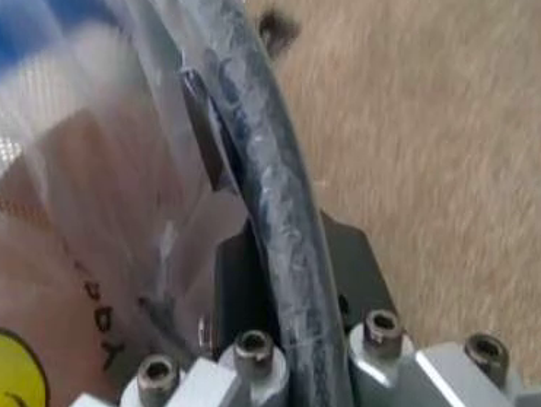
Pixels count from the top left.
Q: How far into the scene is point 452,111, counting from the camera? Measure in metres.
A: 0.380 m
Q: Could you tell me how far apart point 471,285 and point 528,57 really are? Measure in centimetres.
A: 13.0 cm
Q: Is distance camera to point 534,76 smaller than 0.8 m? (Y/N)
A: Y
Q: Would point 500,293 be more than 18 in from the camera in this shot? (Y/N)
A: N
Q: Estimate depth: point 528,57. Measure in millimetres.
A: 360 mm
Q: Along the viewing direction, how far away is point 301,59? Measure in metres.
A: 0.461 m
